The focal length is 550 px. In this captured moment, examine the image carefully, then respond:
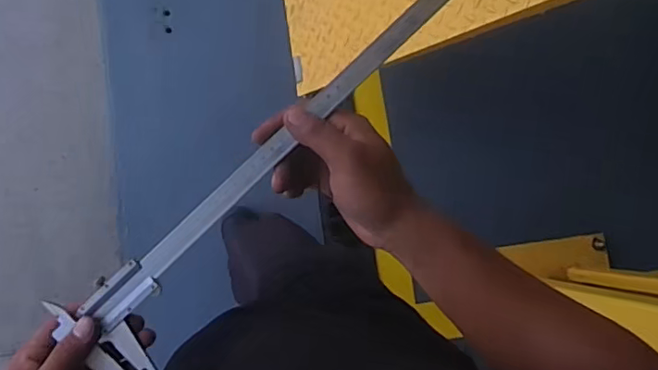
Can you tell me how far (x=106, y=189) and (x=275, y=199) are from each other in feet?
2.05

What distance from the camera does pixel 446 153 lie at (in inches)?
52.57

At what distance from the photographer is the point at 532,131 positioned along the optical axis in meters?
1.15

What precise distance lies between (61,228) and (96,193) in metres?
0.14

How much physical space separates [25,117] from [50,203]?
0.875ft

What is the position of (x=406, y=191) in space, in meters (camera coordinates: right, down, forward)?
(0.057, 0.005, 0.410)

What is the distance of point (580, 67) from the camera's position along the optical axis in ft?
3.38

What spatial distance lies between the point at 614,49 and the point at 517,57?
0.21 m

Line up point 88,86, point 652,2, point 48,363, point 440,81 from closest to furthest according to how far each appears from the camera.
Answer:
1. point 48,363
2. point 652,2
3. point 440,81
4. point 88,86

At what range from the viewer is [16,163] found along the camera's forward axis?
5.228ft

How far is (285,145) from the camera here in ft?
1.40

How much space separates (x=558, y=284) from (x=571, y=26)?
1.580 feet

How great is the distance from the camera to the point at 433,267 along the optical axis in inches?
16.64

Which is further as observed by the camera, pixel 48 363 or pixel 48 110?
pixel 48 110

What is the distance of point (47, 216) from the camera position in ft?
5.15

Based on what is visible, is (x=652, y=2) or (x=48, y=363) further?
(x=652, y=2)

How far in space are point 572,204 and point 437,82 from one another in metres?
0.41

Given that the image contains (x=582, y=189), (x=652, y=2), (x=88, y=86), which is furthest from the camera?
(x=88, y=86)

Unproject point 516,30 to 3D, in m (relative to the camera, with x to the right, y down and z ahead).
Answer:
(0.379, -0.312, 1.124)

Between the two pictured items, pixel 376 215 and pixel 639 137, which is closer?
pixel 376 215

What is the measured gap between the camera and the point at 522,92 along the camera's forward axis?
115.2 cm

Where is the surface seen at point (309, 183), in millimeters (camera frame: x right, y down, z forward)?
(-16, -1, 465)

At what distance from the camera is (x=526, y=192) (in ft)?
3.90
